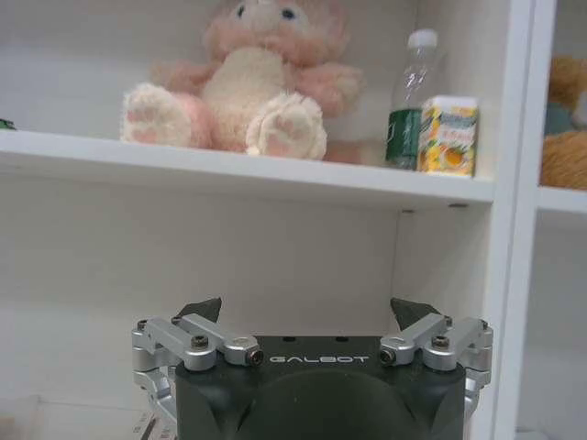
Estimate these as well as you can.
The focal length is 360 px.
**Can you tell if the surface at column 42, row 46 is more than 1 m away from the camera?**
No

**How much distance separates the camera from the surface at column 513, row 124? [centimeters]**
It's about 29.9 cm away.

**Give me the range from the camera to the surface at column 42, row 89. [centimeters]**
Roughly 51.7 cm.

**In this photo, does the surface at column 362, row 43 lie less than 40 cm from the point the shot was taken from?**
No

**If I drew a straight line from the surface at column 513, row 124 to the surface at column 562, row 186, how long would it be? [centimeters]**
Estimated: 7.7 cm.

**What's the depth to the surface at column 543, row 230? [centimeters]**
The depth is 54.2 cm.

